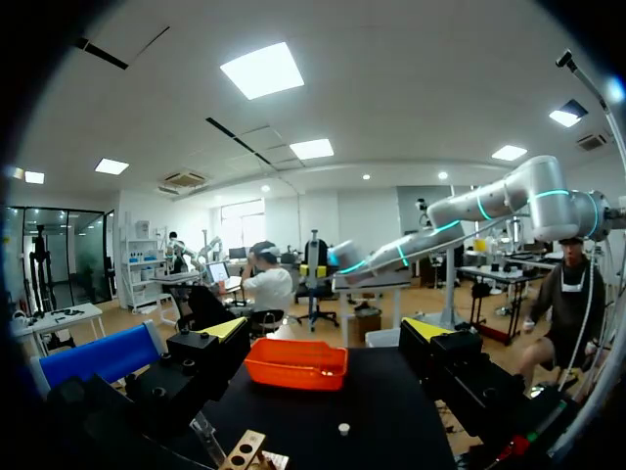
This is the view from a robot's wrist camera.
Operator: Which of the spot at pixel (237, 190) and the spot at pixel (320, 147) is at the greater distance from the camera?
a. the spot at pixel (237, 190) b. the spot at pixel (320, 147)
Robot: a
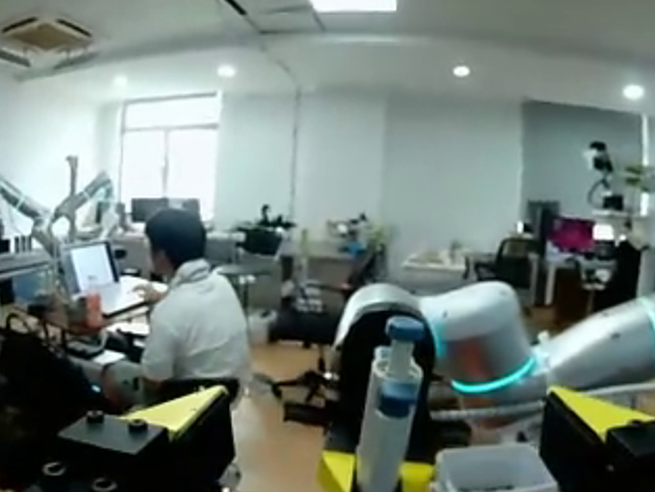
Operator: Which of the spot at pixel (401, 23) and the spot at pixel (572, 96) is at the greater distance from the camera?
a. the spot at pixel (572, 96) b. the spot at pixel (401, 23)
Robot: a
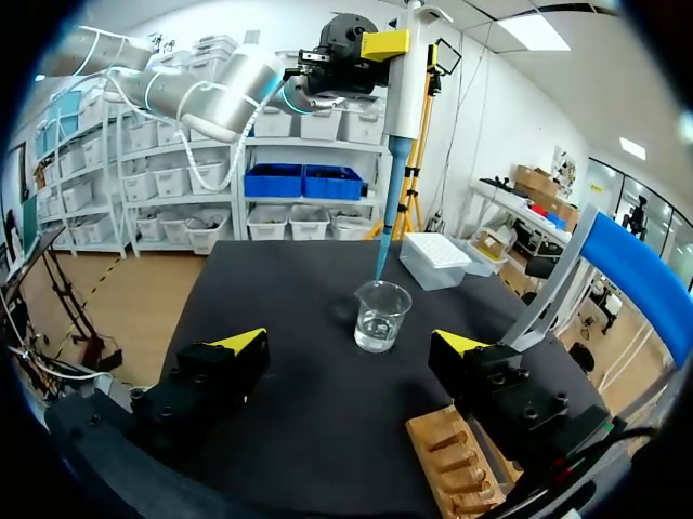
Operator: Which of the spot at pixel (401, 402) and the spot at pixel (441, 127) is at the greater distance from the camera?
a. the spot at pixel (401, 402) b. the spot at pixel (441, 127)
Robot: b
